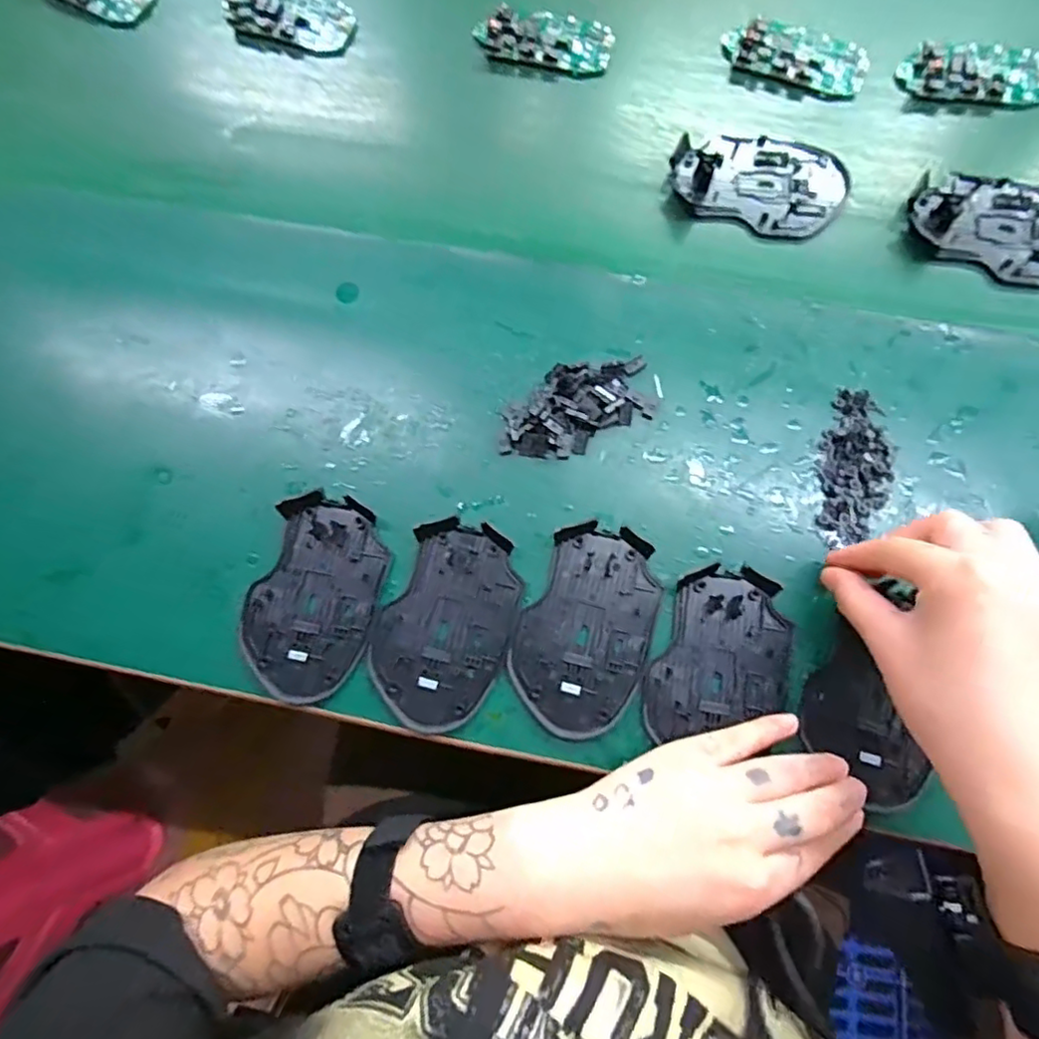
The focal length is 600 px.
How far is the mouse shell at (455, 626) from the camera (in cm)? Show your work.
Opposite edges: (489, 526), (402, 725)
Actual size ≈ 12.3 cm
Apparent size = sqrt((489 - 402)^2 + (725 - 526)^2) = 217 px
Depth = focal length * actual size / apparent size = 600 * 12.3 / 217 = 34.0 cm
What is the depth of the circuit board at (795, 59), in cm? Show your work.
Opposite edges: (723, 34), (864, 79)
Actual size ≈ 10.4 cm
Apparent size = sqrt((864 - 723)^2 + (79 - 34)^2) = 148 px
Depth = focal length * actual size / apparent size = 600 * 10.4 / 148 = 42.2 cm
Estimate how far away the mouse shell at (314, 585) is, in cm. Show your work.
Opposite edges: (347, 495), (285, 703)
Actual size ≈ 12.5 cm
Apparent size = sqrt((347 - 285)^2 + (703 - 495)^2) = 217 px
Depth = focal length * actual size / apparent size = 600 * 12.5 / 217 = 34.6 cm
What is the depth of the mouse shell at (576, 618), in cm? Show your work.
Opposite edges: (625, 527), (556, 736)
Actual size ≈ 12.3 cm
Apparent size = sqrt((625 - 556)^2 + (736 - 527)^2) = 220 px
Depth = focal length * actual size / apparent size = 600 * 12.3 / 220 = 33.5 cm
